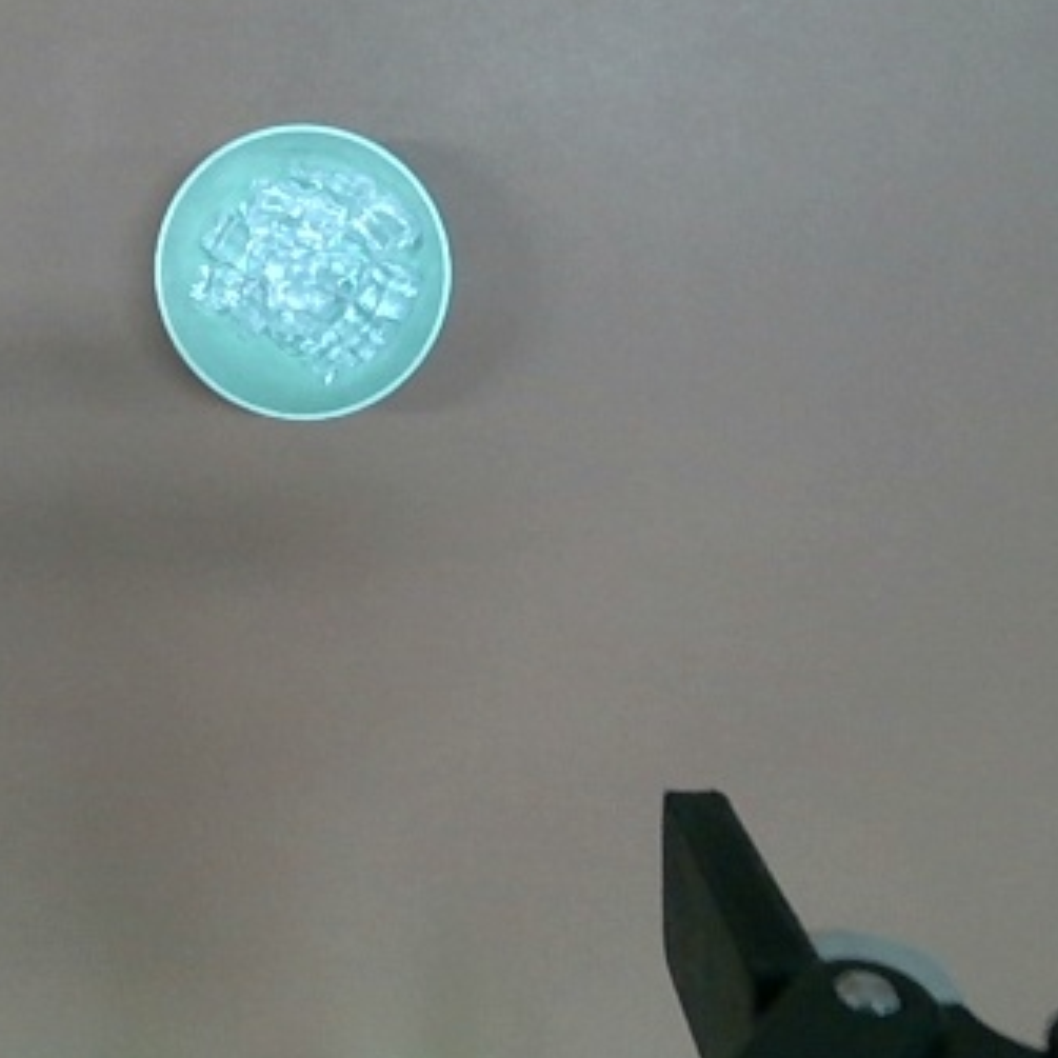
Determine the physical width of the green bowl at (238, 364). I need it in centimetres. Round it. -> 14
